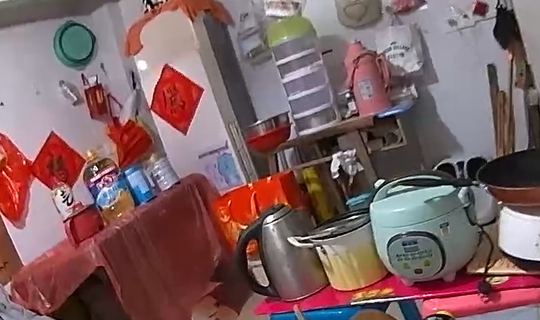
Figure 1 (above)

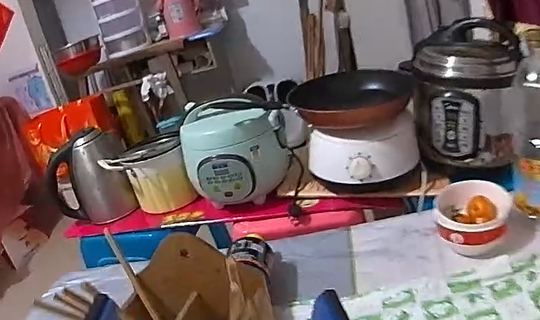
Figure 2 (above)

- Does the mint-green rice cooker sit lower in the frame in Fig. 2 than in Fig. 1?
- No.
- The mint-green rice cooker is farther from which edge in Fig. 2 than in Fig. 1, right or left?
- Right.
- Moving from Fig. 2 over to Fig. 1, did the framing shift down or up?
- Up.
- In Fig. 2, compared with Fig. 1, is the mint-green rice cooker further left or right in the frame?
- Left.
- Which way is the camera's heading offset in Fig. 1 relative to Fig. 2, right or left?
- Left.
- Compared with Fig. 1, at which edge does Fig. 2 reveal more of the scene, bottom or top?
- Bottom.
